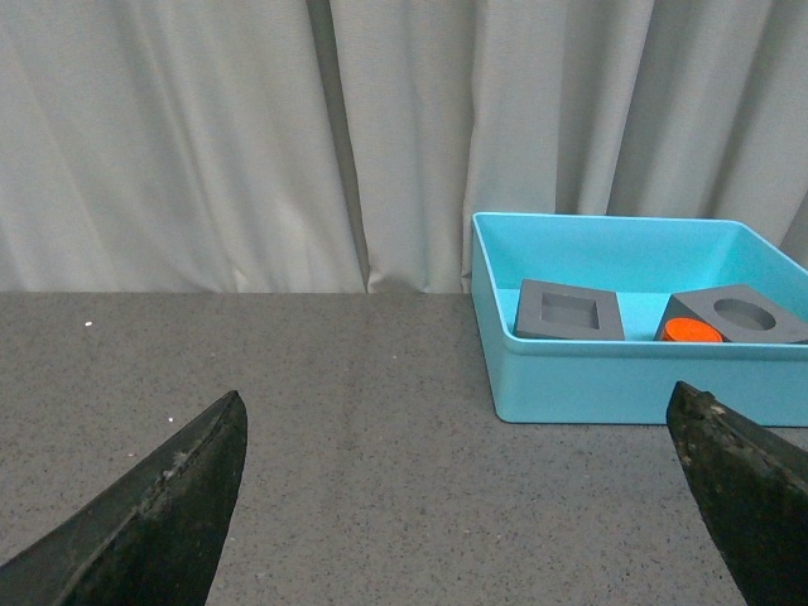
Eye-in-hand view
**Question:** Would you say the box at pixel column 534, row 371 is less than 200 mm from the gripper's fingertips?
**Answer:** nope

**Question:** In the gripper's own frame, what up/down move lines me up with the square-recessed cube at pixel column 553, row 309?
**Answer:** 169 mm down

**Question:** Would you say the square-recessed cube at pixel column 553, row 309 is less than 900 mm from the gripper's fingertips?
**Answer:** yep

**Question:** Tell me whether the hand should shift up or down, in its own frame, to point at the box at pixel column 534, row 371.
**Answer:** down

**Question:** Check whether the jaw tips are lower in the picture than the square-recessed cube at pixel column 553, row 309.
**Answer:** yep

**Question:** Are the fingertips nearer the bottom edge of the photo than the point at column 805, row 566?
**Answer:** nope

